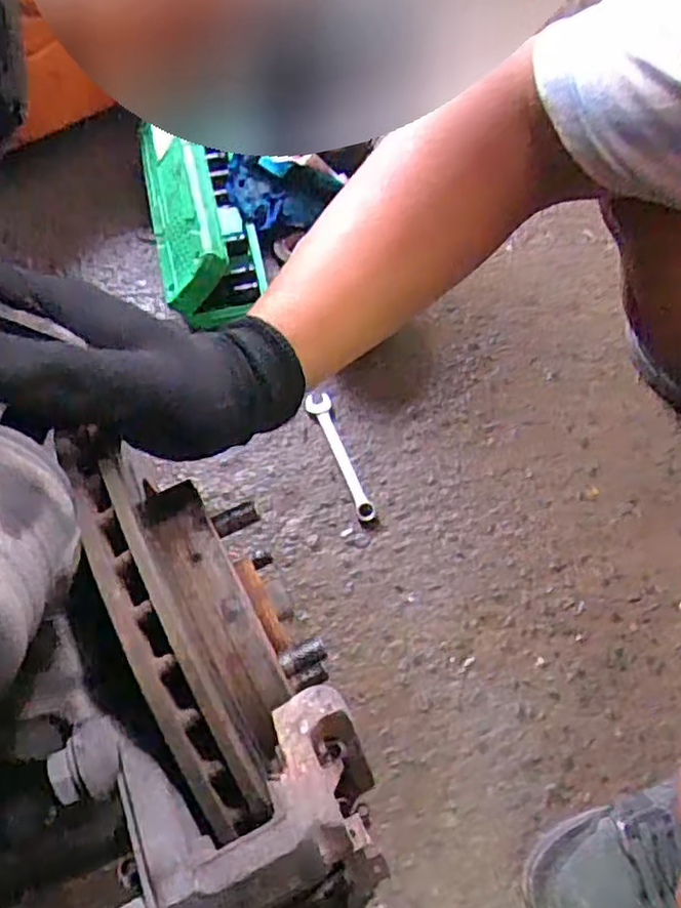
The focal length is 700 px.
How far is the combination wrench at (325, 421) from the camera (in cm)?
72.3
